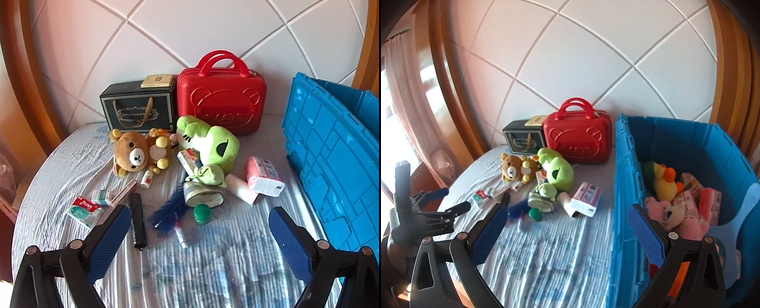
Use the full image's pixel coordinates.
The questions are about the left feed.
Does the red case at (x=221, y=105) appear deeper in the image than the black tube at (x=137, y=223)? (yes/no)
yes
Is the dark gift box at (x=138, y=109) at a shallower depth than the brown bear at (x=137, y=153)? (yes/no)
no
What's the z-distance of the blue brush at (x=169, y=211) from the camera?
43.5 centimetres
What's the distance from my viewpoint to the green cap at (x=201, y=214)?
40.4 centimetres
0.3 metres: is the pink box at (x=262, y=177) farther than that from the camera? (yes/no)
yes
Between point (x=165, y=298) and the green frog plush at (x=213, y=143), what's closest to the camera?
point (x=165, y=298)
